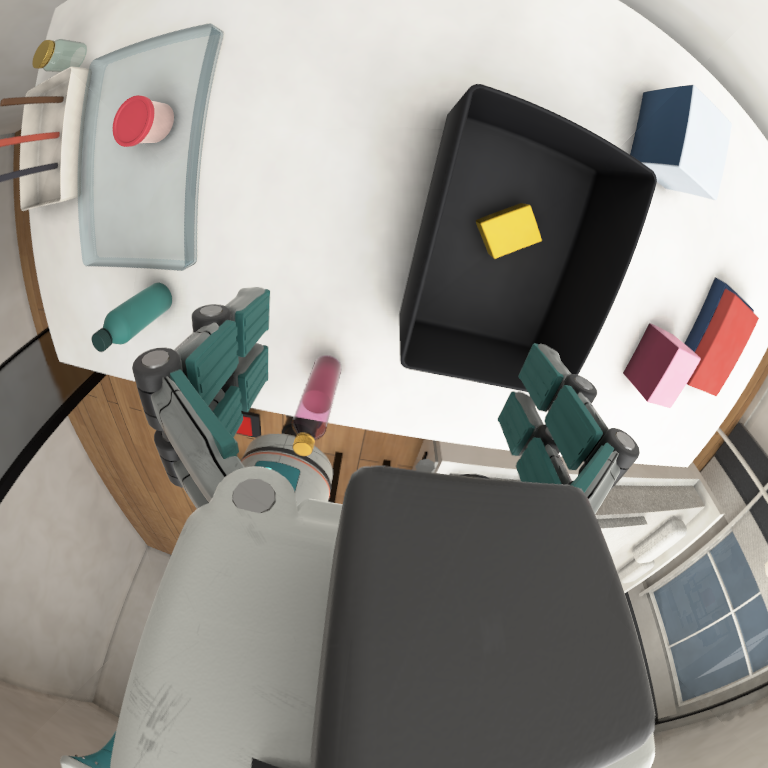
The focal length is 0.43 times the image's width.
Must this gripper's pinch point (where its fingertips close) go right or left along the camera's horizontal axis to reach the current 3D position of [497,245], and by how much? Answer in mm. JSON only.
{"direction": "right", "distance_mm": 133}

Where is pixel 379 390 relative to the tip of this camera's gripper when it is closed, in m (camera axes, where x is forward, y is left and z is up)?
(0.385, 0.013, -0.022)

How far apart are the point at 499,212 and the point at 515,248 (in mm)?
50

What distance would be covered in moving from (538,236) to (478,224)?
78mm

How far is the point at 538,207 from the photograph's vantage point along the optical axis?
35.2 cm

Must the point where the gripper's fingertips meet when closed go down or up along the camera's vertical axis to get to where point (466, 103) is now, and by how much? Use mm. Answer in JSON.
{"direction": "up", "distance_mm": 227}

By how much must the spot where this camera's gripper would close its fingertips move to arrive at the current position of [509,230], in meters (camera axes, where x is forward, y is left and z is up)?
(0.199, -0.147, 0.176)

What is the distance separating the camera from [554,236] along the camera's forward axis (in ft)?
1.220

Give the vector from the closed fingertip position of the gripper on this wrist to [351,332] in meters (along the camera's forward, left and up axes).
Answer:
(0.326, 0.054, 0.065)

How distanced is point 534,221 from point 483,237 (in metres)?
0.069

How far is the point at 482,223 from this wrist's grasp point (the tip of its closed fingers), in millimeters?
289

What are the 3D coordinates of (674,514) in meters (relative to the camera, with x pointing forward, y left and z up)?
(1.614, -2.165, -0.972)

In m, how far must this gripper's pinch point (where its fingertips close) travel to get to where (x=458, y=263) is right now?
0.310

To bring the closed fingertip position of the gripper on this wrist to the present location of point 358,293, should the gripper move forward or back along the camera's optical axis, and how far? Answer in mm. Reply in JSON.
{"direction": "forward", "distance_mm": 291}

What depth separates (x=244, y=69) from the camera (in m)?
0.252

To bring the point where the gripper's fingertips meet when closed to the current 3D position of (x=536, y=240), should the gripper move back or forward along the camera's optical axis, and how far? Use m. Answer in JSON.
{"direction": "forward", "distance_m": 0.202}

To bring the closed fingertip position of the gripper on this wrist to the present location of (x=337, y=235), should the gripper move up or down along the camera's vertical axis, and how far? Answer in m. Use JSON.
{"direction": "up", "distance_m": 0.182}

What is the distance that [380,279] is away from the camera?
1.404ft

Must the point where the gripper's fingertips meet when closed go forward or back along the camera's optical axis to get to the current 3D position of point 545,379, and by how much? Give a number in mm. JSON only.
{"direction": "back", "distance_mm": 22}

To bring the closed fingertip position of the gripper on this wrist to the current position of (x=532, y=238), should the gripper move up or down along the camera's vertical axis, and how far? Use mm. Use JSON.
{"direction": "up", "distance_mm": 170}
